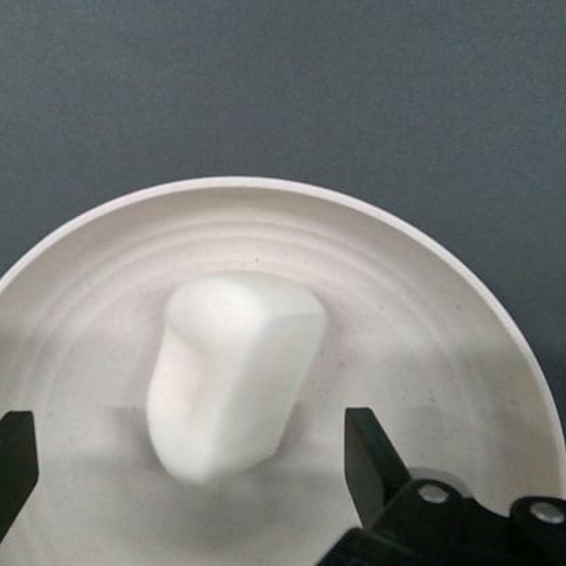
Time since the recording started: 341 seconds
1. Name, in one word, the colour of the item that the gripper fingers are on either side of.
White
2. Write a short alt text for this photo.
A smooth white lump sits on a pale round dish between two black gripper fingers.
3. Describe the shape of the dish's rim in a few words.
Round, curved
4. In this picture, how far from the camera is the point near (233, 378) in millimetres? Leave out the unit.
173
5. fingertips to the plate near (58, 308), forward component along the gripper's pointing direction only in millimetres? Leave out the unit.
19
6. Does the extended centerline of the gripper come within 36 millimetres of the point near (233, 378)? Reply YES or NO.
YES
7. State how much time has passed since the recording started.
341 seconds
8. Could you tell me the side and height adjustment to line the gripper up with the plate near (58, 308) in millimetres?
left by 47; up by 39
